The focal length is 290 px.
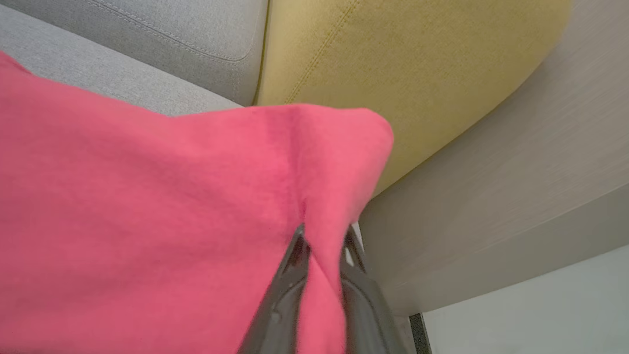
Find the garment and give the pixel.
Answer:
(122, 207)

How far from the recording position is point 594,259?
452mm

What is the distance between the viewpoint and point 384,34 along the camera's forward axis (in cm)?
35.9

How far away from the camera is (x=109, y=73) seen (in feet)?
0.919

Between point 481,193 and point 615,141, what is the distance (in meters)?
0.164

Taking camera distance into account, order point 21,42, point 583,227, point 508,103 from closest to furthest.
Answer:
1. point 21,42
2. point 583,227
3. point 508,103

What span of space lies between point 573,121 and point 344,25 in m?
0.324

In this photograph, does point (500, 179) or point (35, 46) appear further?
point (500, 179)

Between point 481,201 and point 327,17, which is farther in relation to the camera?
point 481,201

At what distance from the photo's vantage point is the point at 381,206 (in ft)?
1.978

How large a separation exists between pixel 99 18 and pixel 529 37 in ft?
1.749

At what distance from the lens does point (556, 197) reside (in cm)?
35.6

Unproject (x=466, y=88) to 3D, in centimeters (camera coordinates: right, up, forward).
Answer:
(21.6, 12.5, 41.5)

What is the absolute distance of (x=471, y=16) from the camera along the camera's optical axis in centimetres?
34.5

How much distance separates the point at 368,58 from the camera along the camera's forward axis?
1.242 ft

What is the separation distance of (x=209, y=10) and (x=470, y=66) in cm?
39.3

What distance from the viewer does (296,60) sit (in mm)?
421

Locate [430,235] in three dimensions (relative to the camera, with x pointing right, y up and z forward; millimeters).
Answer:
(202, -102, 490)
